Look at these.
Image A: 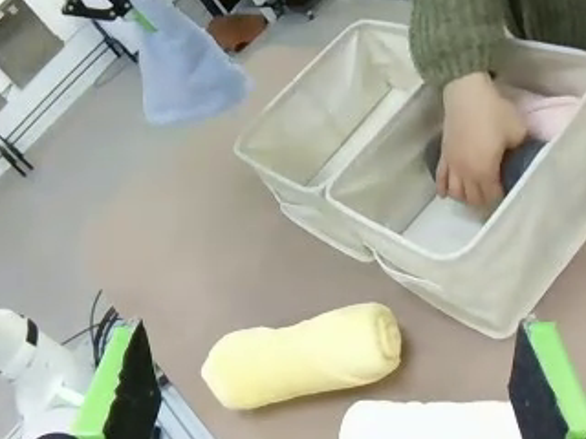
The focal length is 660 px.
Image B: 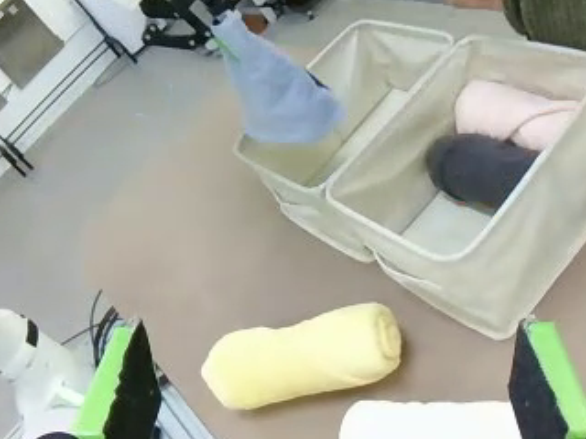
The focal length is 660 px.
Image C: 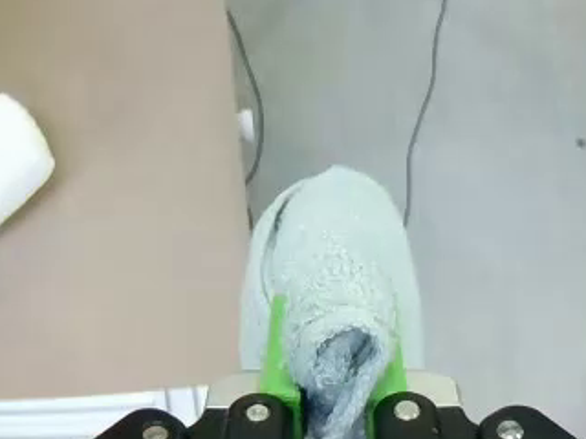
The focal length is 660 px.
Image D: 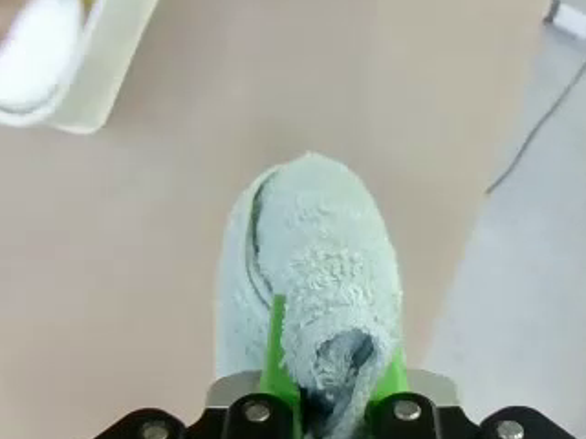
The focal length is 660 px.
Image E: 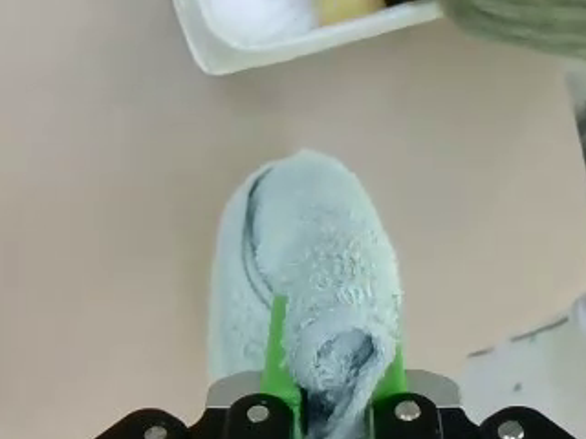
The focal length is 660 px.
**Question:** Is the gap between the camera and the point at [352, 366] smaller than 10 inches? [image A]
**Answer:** No.

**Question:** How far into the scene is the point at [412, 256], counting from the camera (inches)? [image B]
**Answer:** Around 24.9 inches.

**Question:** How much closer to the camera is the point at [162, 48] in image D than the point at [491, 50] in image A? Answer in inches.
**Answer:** 7.1 inches.

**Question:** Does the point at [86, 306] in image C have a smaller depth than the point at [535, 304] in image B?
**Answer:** Yes.

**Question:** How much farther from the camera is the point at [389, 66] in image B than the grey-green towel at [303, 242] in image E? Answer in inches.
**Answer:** 32.2 inches.

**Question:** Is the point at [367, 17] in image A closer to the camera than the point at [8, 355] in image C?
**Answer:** No.

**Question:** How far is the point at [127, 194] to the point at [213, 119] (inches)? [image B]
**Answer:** Around 8.9 inches.

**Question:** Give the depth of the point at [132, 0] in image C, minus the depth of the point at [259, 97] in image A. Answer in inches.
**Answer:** -27.0 inches.

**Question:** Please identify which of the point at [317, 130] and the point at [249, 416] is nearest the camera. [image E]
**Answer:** The point at [249, 416].

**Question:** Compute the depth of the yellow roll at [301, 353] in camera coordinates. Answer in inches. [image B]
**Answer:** Around 27.9 inches.

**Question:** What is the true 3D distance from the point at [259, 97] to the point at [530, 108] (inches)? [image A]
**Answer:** Around 24.8 inches.

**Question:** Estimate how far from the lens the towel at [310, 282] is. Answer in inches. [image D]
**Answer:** Around 5.4 inches.

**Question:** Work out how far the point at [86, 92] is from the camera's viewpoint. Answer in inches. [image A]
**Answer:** Around 173.8 inches.

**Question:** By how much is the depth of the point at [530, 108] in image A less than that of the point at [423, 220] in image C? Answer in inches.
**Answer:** 28.7 inches.

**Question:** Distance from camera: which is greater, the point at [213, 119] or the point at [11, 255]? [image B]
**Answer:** The point at [11, 255].

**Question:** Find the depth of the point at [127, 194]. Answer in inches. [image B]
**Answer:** Around 50.7 inches.

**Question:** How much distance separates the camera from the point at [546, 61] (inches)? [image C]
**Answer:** Around 59.0 inches.

